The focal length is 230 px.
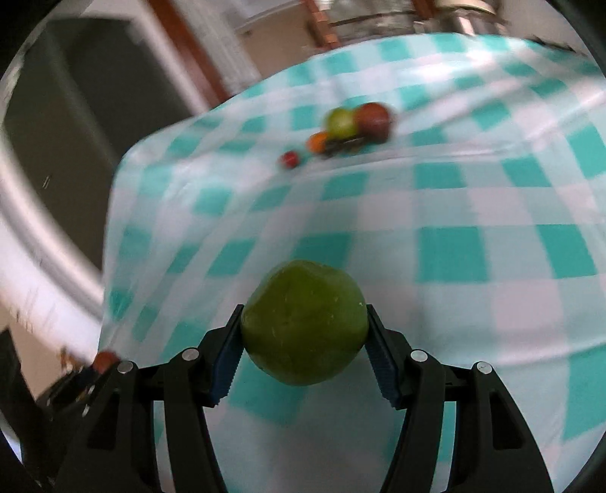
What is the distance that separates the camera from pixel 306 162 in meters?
0.362

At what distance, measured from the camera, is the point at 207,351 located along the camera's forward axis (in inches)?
3.08

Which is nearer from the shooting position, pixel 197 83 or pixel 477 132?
pixel 477 132

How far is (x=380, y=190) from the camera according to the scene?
9.04 inches

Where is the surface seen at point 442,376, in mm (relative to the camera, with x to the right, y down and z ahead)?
(46, 41, 60)

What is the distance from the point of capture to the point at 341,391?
0.117 meters

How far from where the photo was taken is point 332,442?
96 mm

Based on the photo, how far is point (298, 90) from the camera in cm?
38.6

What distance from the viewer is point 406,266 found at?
0.157 metres

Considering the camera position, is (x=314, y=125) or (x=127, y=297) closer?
(x=127, y=297)

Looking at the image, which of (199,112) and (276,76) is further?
(199,112)

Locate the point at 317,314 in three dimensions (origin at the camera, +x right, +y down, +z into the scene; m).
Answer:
(0.005, 0.024, 0.088)

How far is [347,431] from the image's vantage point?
98mm

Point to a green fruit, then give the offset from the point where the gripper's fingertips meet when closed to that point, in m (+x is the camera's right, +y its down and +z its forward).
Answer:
[303,322], offset (-0.002, -0.010, -0.043)

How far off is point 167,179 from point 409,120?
0.405m

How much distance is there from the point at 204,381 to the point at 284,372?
0.116 ft

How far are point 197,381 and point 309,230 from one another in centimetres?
18.4

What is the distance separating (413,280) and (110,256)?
1.422 ft
